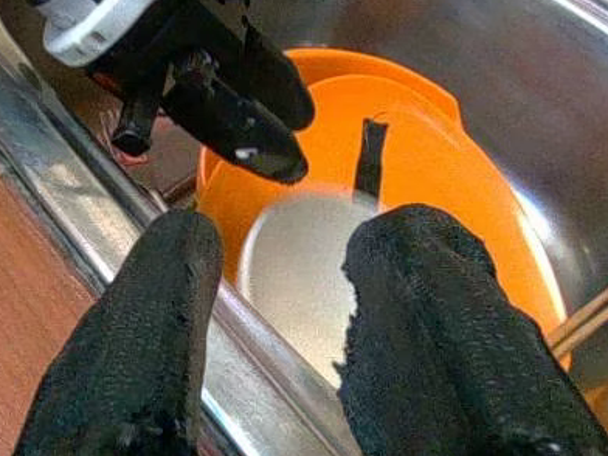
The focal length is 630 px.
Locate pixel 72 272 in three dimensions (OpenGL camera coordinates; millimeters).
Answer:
(-66, -13, -172)

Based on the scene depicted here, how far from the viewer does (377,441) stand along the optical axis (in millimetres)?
89

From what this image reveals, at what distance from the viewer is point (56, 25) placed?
0.657 feet

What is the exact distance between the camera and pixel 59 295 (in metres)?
0.166

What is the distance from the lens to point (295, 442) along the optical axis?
15.7cm

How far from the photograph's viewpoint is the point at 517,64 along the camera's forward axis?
46.7 cm

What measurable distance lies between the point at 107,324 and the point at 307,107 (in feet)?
0.770

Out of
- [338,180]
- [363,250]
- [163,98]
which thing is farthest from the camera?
[338,180]

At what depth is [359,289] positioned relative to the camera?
0.099 m

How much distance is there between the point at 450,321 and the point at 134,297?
0.037 metres

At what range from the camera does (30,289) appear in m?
0.164

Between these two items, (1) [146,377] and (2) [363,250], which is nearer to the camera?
(1) [146,377]

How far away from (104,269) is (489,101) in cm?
39.0

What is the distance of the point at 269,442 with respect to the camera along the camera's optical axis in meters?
0.154

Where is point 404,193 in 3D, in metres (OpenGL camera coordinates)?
(0.064, 0.023, -0.415)

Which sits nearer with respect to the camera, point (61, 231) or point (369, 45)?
point (61, 231)

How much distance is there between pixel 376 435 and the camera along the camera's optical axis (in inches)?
3.53

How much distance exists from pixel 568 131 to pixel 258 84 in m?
0.289

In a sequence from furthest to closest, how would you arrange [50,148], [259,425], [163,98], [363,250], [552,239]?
1. [552,239]
2. [163,98]
3. [50,148]
4. [259,425]
5. [363,250]

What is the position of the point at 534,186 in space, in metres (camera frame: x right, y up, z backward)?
(0.171, 0.032, -0.488)

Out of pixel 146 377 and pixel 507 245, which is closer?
pixel 146 377

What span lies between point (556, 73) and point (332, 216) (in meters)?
0.240

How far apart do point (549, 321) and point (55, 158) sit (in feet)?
1.088
